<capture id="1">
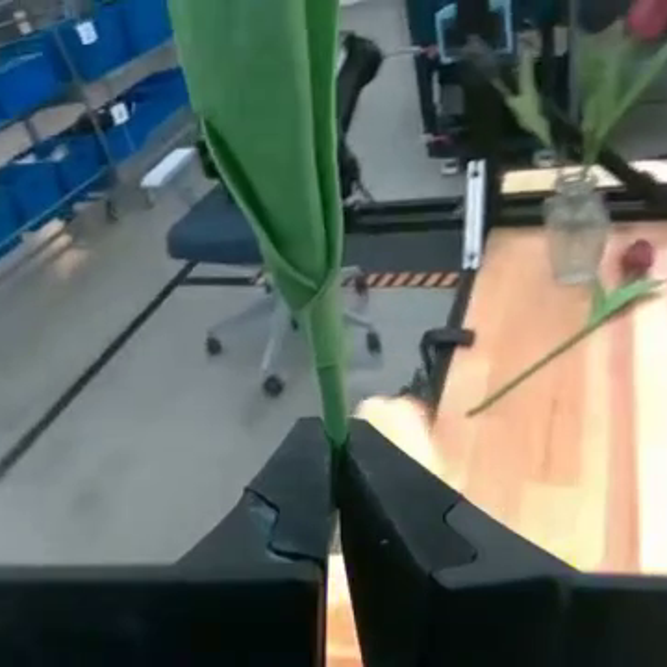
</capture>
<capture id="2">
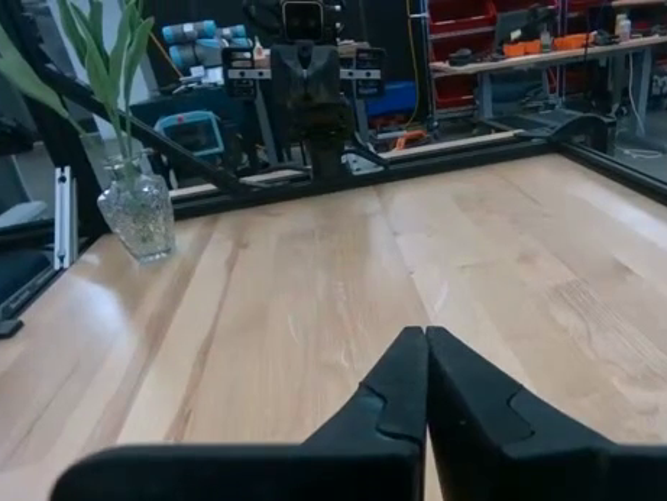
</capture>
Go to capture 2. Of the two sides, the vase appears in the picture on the left.
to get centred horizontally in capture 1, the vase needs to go left.
